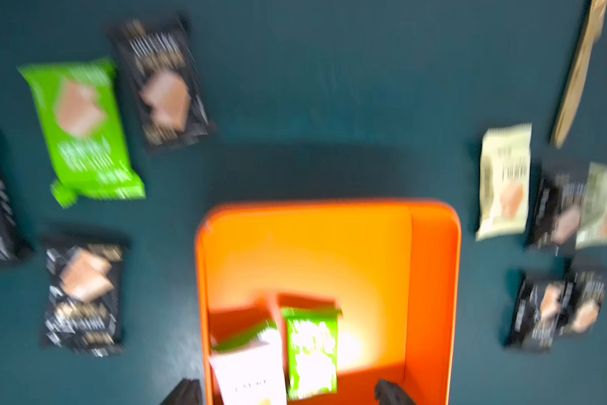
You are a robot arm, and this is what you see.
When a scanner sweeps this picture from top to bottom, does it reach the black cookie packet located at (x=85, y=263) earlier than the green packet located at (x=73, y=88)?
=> no
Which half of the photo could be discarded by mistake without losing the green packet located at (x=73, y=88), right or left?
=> right
